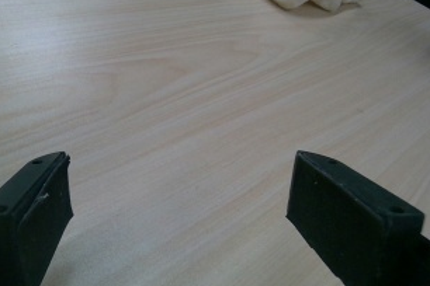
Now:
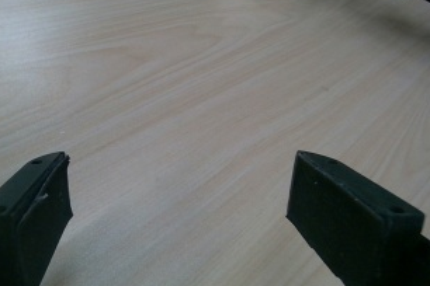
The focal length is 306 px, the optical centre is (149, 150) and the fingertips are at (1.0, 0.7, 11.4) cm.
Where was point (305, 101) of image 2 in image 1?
[340, 122]
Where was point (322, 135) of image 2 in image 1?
[357, 156]
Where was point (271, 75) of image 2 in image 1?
[307, 93]
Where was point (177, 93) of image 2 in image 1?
[215, 106]
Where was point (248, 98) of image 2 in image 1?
[283, 115]
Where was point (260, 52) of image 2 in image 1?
[296, 71]
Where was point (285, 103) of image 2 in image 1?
[320, 122]
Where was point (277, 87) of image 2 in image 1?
[312, 106]
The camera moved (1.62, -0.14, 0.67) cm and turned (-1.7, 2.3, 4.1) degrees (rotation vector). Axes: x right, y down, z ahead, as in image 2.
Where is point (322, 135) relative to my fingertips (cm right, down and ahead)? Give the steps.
Match in image 1: (357, 156)
Lens distortion: small
Corrected for the turn = (357, 156) rotated by (1.7, -2.3, -4.1) degrees = (339, 133)
Parallax in x = 339 - 322 = 17 px
Pixels from centre = 339 - 149 = 190 px
Depth = (focal length * move right - pixels from centre * move ahead) / parallax = (306 * 1.62 - 190 * 0.67) / 17 = (495.72 - 127.3) / 17 = 368.42 / 17 = 21.7 cm
Right of the camera = (x - centre x) * depth / focal length = (322 - 149) * 21.7 / 306 = 12.3 cm
Down from the camera = (y - centre y) * depth / focal length = (135 - 150) * 21.7 / 306 = -1.1 cm
From the fingertips = (right, down, depth) - fingertips = (12.3, -1.1, 21.7) - (1.0, 0.7, 11.4) = (11.3, -1.8, 10.3) cm
Would the fingertips close on that exact spot? no
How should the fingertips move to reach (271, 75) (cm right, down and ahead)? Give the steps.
Match in image 1: (307, 93)
Lens distortion: small
Corrected for the turn = (307, 93) rotated by (1.7, -2.3, -4.1) degrees = (288, 74)
Parallax in x = 288 - 271 = 17 px
Pixels from centre = 288 - 149 = 139 px
Depth = (focal length * move right - pixels from centre * move ahead) / parallax = (306 * 1.62 - 139 * 0.67) / 17 = (495.72 - 93.13) / 17 = 402.59 / 17 = 23.7 cm
Right of the camera ~ 9.6 cm
Down from the camera ~ -5.9 cm
From the fingertips = (right, down, depth) - fingertips = (9.6, -5.9, 23.7) - (1.0, 0.7, 11.4) = (8.6, -6.6, 12.3) cm
Would the fingertips close on that exact spot? no
